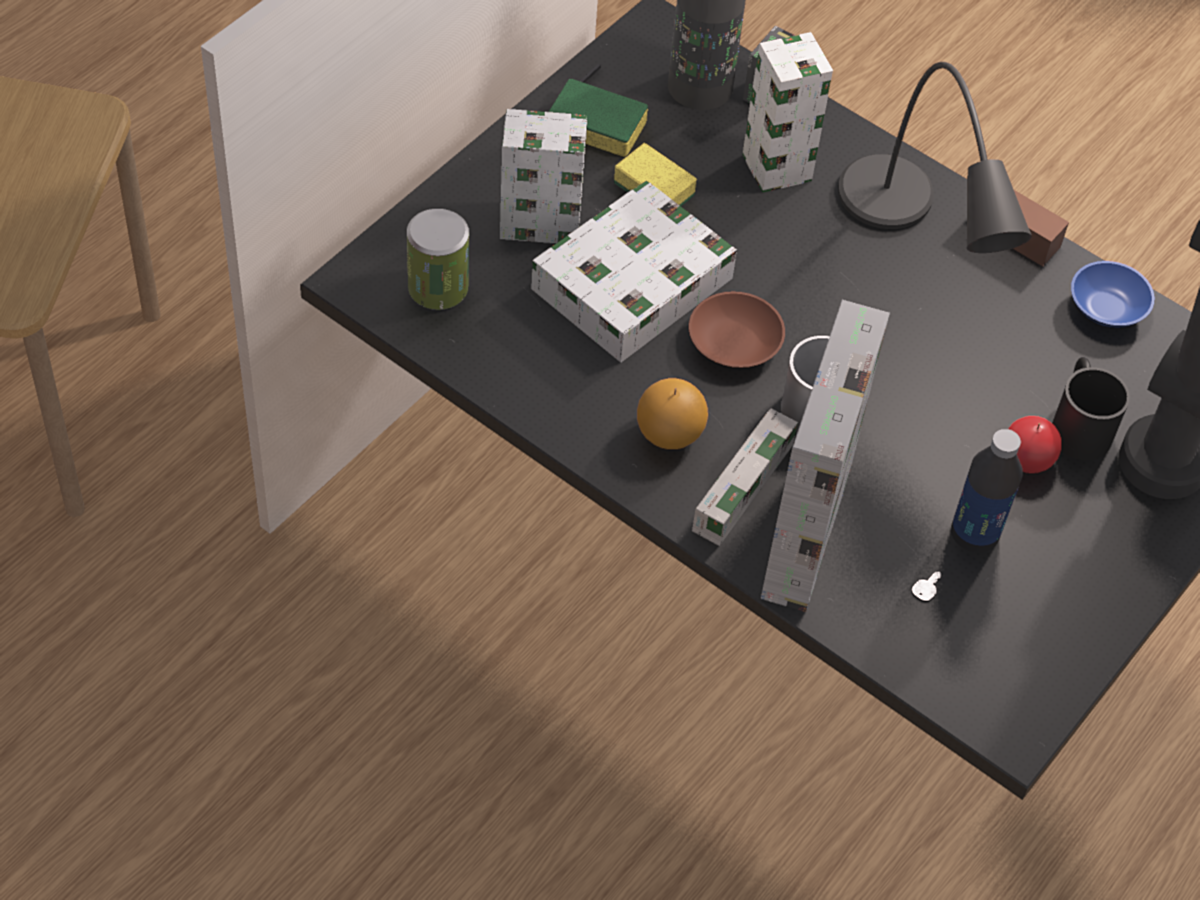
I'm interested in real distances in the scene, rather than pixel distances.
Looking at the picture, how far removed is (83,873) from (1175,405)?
1.54 m

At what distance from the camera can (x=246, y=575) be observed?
3260 millimetres

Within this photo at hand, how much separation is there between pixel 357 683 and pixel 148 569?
14.30 inches

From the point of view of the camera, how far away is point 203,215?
3.66 m

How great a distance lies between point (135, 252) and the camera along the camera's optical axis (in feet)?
11.13

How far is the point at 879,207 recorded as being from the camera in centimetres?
286.0

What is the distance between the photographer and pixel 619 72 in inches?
118.18

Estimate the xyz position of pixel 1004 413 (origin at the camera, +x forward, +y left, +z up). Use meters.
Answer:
(2.698, -0.488, 0.044)

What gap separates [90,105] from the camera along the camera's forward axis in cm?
316.3

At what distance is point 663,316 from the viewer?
2.72 metres

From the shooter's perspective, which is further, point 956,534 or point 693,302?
point 693,302

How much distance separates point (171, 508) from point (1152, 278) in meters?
1.64

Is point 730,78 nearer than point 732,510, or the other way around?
point 732,510

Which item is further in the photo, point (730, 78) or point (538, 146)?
point (730, 78)

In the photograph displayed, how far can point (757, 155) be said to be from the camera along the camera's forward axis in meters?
2.87

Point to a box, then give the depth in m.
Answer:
(744, 477), 2.565 m

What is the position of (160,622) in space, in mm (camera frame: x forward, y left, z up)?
(3206, 631, -248)

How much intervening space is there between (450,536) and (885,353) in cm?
84.9
